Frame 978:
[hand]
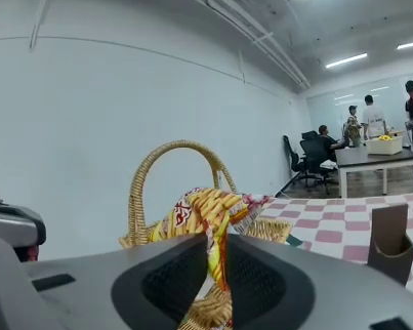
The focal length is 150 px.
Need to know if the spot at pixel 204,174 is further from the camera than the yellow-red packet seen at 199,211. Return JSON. {"result": true}
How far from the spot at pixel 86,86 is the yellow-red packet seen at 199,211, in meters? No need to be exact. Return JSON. {"result_m": 1.3}
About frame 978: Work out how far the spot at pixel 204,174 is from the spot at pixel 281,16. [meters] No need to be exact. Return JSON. {"result_m": 3.5}
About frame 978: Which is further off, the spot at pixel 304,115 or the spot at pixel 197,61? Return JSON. {"result": "spot at pixel 304,115"}
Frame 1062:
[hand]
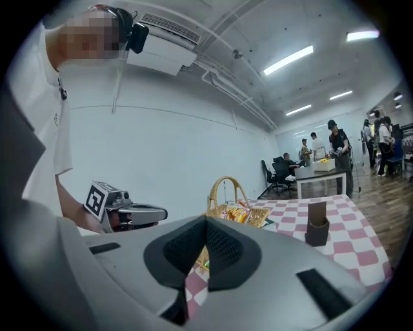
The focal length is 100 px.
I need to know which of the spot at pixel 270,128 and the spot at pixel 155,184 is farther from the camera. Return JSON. {"result": "spot at pixel 270,128"}
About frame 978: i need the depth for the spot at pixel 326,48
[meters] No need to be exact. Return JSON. {"result_m": 3.0}
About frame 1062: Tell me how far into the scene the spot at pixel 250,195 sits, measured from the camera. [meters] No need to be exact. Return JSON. {"result_m": 2.2}
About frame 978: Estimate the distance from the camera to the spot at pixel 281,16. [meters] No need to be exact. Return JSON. {"result_m": 2.1}
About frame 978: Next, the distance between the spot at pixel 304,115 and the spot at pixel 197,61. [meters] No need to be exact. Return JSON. {"result_m": 4.2}
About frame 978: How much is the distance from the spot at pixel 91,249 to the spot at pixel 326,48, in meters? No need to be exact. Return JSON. {"result_m": 6.2}
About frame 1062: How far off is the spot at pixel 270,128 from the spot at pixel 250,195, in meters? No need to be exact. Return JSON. {"result_m": 4.0}
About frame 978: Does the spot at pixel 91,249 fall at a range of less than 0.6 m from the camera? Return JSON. {"result": false}
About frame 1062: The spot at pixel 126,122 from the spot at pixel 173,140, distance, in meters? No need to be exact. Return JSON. {"result_m": 0.6}
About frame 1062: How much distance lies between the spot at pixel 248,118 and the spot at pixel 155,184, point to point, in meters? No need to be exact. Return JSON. {"result_m": 3.5}
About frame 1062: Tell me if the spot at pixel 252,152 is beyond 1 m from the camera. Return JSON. {"result": true}
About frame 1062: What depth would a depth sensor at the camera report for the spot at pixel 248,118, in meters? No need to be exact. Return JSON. {"result_m": 3.1}
